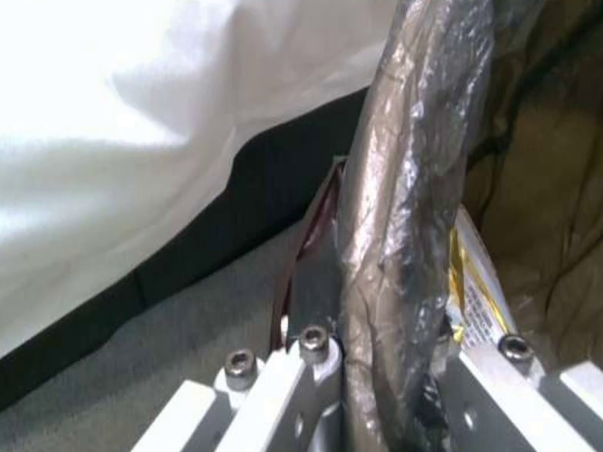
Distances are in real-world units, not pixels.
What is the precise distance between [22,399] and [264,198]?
195 mm

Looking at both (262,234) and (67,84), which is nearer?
(67,84)

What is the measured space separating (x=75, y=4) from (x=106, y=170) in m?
0.04

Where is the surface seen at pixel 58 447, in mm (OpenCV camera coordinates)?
(-164, 112, 255)

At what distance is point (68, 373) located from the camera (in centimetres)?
26.5

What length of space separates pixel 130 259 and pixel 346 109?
0.19 meters

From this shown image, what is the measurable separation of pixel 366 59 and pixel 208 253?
164 mm

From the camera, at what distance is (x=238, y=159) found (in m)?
0.26

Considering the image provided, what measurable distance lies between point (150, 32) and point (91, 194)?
49 mm

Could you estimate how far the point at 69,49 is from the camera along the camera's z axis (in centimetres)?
11.8

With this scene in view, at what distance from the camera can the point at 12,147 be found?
116mm

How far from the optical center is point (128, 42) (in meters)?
0.13

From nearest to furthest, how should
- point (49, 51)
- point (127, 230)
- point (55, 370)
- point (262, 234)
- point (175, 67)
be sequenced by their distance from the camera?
point (49, 51), point (175, 67), point (127, 230), point (55, 370), point (262, 234)

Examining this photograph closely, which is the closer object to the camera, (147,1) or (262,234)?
(147,1)

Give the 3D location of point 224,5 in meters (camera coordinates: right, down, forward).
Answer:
(-0.028, -0.061, 0.140)

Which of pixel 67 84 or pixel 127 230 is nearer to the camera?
pixel 67 84

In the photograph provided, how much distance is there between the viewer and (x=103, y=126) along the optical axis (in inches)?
5.16

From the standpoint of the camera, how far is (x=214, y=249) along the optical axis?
306mm

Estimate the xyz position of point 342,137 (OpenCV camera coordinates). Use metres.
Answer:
(0.036, -0.059, 0.333)

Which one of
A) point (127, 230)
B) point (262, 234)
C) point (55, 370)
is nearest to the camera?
point (127, 230)

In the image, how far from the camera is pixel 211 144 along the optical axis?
176mm

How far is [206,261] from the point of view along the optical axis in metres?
0.31

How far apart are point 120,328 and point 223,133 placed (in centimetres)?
16.8
